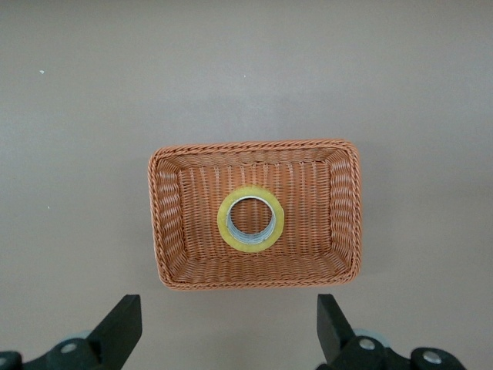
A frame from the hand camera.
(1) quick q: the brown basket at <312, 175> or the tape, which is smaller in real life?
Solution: The tape
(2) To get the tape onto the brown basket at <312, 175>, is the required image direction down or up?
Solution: Up
